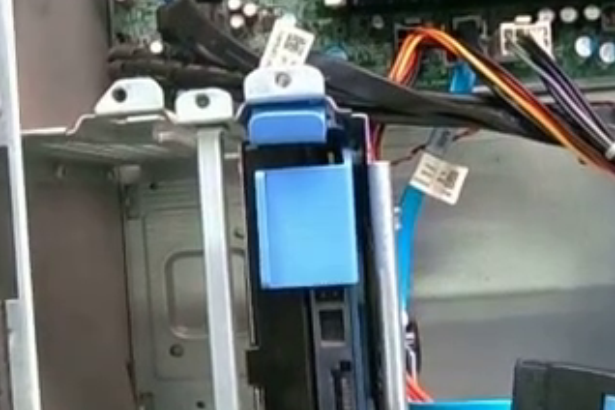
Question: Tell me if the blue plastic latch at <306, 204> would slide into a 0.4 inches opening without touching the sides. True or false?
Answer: false

